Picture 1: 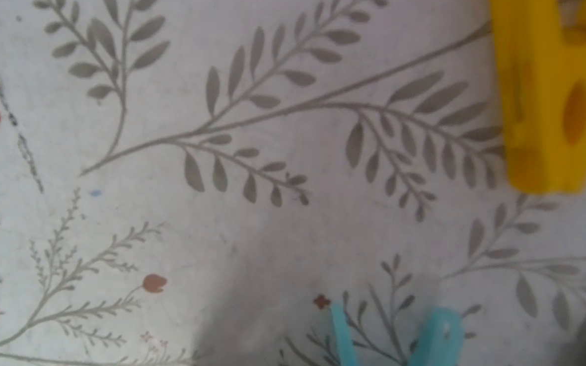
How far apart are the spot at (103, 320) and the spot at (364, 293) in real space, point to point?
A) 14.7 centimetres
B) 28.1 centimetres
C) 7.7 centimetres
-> C
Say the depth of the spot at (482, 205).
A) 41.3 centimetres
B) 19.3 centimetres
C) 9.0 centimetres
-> C
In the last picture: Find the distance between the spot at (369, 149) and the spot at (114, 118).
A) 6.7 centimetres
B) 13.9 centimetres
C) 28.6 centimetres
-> A
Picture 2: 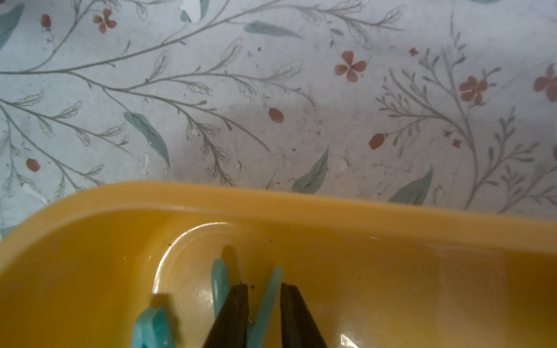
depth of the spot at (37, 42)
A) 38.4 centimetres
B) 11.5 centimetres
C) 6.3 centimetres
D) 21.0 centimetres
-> B
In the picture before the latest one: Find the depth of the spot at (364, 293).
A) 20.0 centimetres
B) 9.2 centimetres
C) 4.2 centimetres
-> B
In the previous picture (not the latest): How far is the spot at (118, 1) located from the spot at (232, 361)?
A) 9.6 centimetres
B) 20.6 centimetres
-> A
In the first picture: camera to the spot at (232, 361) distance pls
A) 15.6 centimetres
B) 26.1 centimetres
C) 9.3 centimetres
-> C
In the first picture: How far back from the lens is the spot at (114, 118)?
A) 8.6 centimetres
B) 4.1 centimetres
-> A
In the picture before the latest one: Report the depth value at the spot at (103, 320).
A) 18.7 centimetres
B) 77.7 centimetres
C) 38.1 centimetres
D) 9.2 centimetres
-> D
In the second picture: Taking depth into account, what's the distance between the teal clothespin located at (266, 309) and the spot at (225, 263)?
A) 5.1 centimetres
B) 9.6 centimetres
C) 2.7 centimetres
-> C
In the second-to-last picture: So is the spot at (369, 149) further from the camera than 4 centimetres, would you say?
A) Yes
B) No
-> A
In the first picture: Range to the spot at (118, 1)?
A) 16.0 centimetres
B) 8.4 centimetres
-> B
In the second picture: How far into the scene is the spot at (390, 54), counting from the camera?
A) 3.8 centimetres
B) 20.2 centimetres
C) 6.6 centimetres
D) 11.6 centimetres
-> D
